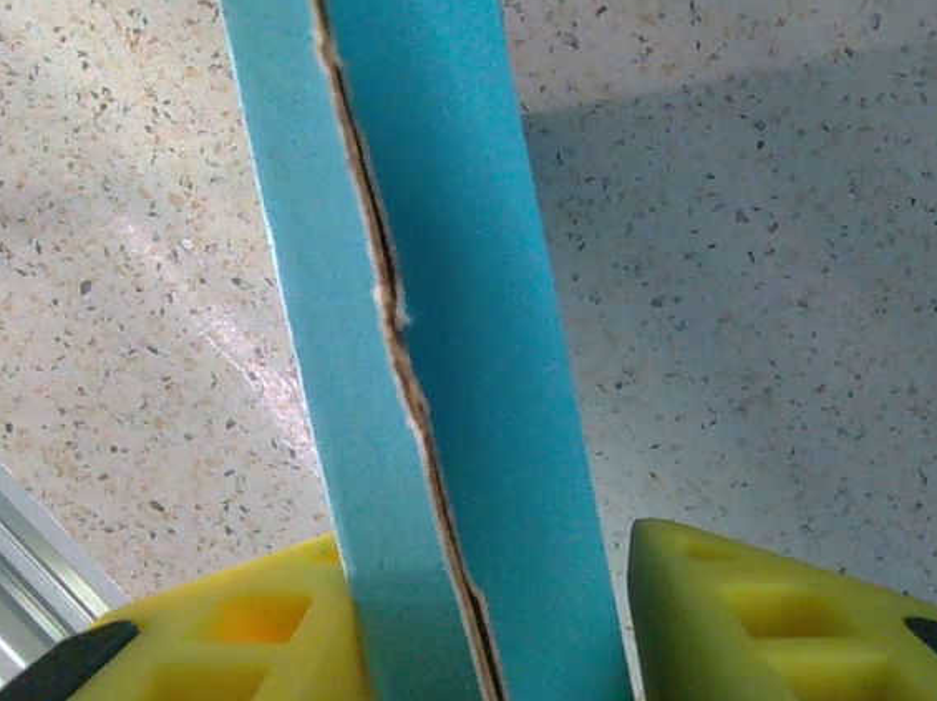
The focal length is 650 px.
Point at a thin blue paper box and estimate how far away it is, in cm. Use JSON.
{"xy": [415, 38], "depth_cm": 6.1}
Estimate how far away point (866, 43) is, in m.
0.182
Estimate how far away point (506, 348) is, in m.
0.065
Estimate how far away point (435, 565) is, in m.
0.067
